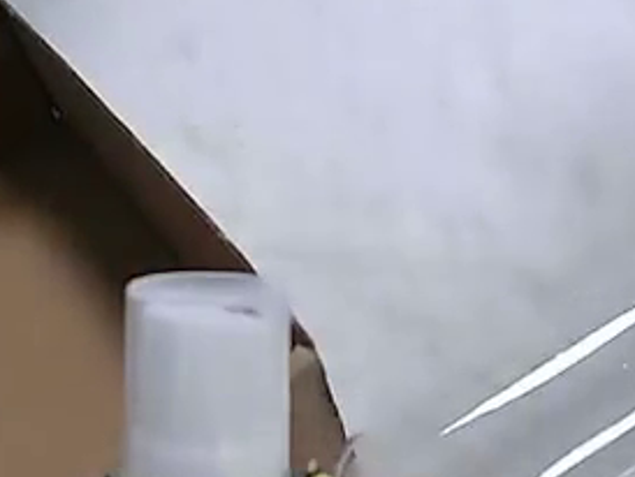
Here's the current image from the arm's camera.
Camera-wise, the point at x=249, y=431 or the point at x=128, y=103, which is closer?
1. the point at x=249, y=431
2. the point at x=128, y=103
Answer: 1
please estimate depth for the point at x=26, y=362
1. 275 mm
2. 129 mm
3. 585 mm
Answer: 1
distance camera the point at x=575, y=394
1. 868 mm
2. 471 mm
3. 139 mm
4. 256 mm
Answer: 4
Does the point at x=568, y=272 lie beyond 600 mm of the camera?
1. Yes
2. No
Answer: 2
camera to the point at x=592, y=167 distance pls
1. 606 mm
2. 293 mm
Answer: 2
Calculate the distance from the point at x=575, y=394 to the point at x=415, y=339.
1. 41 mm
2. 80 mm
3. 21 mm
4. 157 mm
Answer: 1
